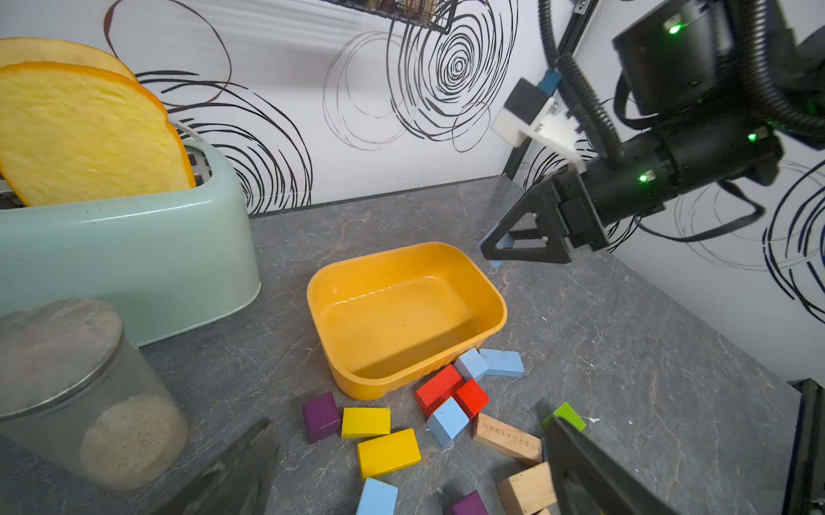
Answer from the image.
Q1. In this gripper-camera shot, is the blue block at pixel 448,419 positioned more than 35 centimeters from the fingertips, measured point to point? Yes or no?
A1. No.

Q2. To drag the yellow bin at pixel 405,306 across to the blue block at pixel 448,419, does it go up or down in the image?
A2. Down.

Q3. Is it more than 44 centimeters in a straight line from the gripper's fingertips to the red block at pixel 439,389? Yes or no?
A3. No.

